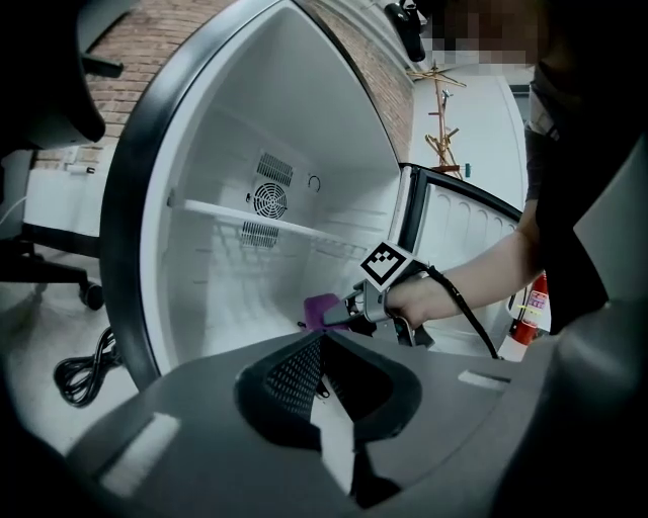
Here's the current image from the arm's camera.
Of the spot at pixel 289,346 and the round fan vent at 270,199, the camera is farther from the round fan vent at 270,199.
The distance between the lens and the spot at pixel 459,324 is twenty-nine centimetres.
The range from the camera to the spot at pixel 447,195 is twenty-nine centimetres.
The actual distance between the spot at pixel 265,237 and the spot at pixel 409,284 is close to thirty centimetres.
